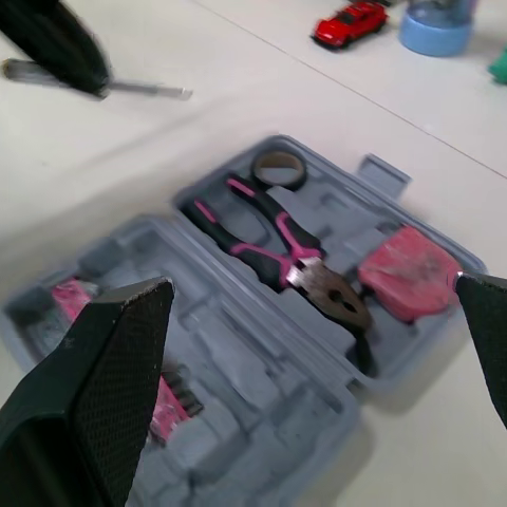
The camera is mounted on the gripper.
Suppose the image is rotated 180 degrees. Which of the tape measure or the tape roll would end up nearer the top edge?
A: the tape roll
B: the tape measure
-> B
To centre the tape measure in the frame, would a left or right pan of the camera help?
A: right
B: left
-> A
If a robot mixed up left and right and fetched what it thought was the right one of the tape roll and the tape measure in this image, which would it bring, the tape roll or the tape measure?
A: the tape roll
B: the tape measure
-> A
If y counts upward from the bottom of the image, does max(y of the tape measure, y of the tape roll) equal the y of the tape measure?
A: yes
B: no
-> B
